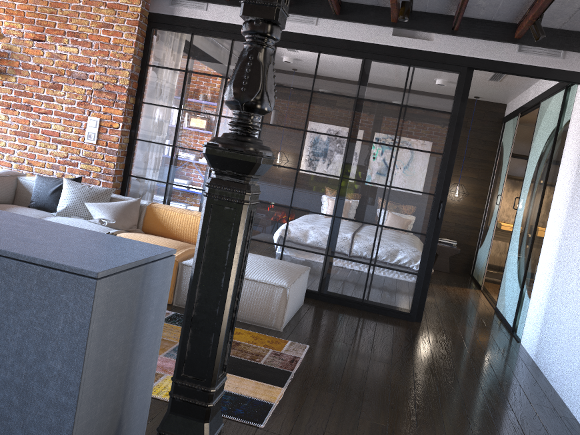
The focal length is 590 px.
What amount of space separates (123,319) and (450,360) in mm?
3212

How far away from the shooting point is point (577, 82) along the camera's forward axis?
5.12 m

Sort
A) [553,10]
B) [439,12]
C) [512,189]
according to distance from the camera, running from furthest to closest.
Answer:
[512,189], [439,12], [553,10]

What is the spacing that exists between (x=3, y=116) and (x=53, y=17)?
1128mm

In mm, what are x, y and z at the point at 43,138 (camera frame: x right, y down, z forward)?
(-2488, -794, 5901)

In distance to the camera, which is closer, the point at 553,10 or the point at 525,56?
the point at 553,10

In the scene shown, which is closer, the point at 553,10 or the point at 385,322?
the point at 553,10

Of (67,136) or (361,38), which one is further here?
(67,136)

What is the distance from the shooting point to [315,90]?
5.57 meters

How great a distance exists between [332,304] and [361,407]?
91.5 inches

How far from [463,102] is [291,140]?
1.61m

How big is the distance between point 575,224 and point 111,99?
4272 millimetres

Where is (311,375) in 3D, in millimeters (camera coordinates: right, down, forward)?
(131, 962, 3622)

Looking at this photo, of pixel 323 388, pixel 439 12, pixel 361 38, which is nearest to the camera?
pixel 323 388

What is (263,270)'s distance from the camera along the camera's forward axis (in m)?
4.62

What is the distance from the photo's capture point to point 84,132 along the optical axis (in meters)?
5.81

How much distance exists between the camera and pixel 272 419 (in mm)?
2913

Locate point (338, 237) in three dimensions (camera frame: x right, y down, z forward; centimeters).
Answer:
(46, 19, 561)

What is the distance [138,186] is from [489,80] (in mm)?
4615

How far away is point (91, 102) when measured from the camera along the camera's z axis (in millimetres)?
5783

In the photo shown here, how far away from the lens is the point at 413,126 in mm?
5419

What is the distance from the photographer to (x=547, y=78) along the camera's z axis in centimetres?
521

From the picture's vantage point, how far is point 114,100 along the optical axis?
574cm
